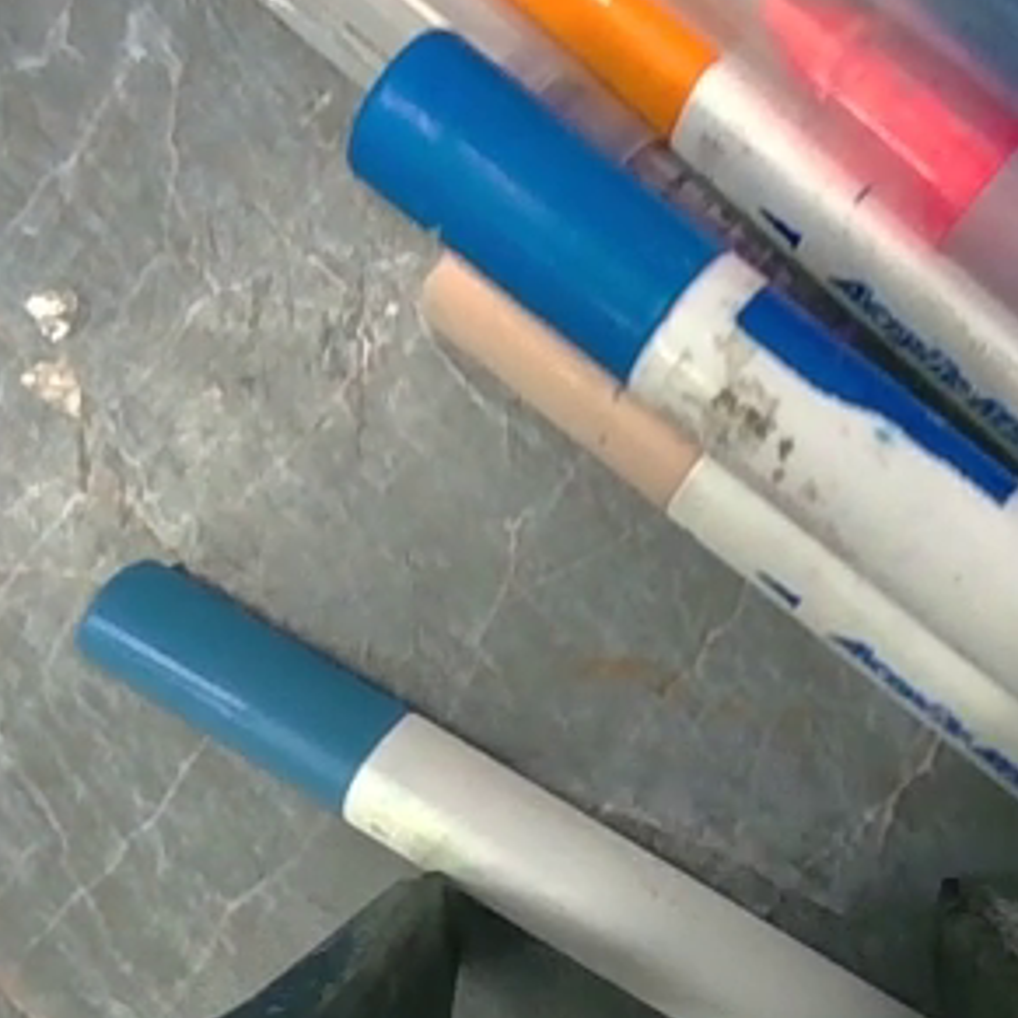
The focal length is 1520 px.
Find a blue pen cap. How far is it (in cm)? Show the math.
Pixel: (463, 155)
Endpoints: (379, 83), (668, 310)
Apparent span = √((668 − 379)² + (310 − 83)²) = 367 px
True span ≈ 3.0 cm
Distance = focal length × true span / apparent span = 1520 × 3.0 / 367 = 12.4 cm
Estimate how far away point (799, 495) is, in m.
0.13
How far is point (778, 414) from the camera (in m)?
0.12
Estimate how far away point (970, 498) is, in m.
0.12
